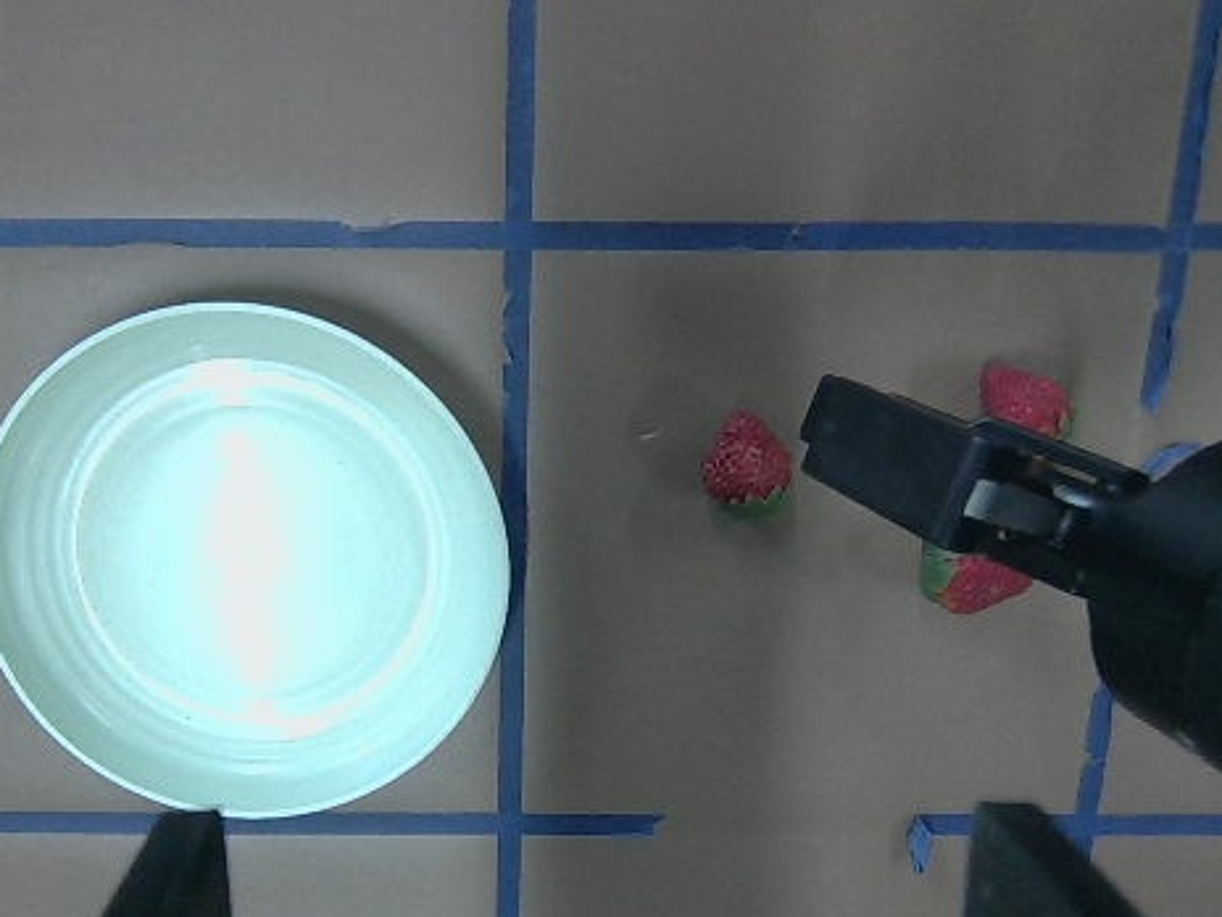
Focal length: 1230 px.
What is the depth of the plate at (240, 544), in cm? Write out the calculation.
Physical size ≈ 19.7 cm
Edge pixels: (239, 304), (239, 815)
Size in pixels = 815 - 304 = 511 px
Distance from the camera = focal length · physical size / size in pixels = 1230 · 19.7 / 511 = 47.4 cm
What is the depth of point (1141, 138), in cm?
43.4
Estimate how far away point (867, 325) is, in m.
0.452
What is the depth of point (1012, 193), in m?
0.439
